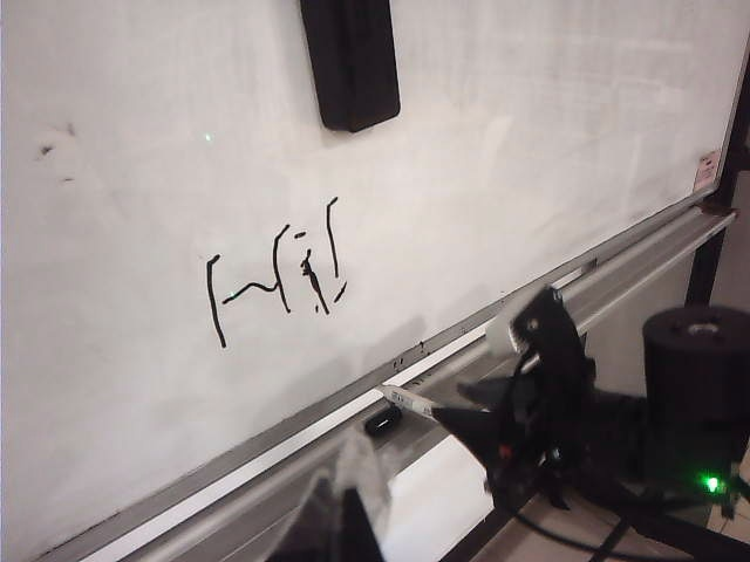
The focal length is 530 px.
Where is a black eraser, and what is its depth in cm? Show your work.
Location: (349, 60)
Endpoints: (312, 68), (395, 59)
Span in pixels = √((395 - 312)² + (68 - 59)²) = 83 px
Actual span ≈ 5.3 cm
Depth = focal length × actual span / span in pixels = 530 × 5.3 / 83 = 33.8 cm
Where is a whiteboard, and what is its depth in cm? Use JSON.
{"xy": [527, 141], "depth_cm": 52.7}
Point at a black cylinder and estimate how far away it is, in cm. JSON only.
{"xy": [697, 375], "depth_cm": 28.2}
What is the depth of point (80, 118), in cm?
25.5
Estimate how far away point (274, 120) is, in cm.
32.6
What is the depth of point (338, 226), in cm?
38.9
